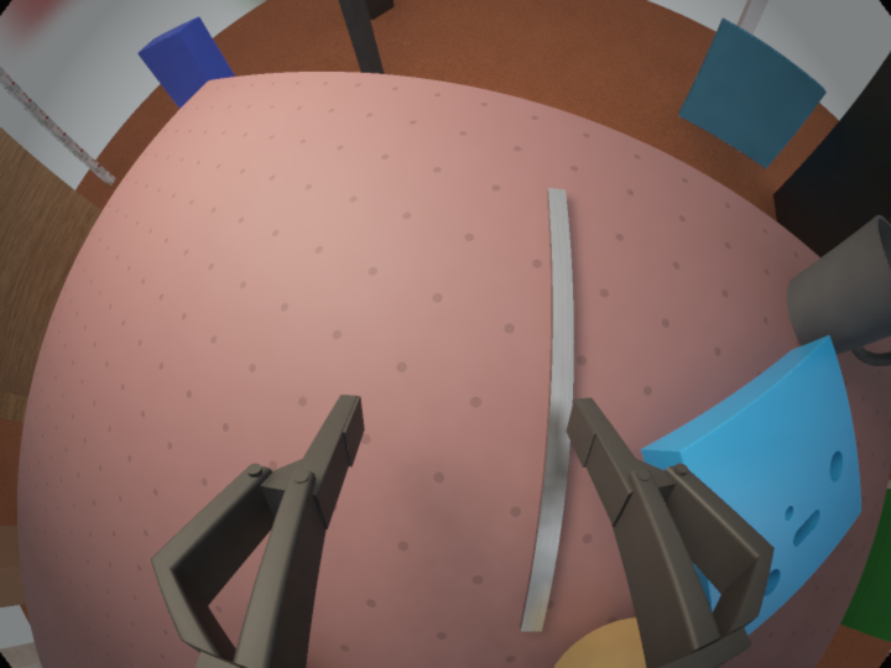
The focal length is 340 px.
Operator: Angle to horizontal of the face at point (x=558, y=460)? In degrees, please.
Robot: 0
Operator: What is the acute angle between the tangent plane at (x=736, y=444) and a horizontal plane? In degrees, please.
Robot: 0
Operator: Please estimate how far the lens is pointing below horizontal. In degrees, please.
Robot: 73
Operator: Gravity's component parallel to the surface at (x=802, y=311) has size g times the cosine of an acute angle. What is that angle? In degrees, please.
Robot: 1
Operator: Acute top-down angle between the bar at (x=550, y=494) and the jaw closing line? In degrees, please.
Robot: 85
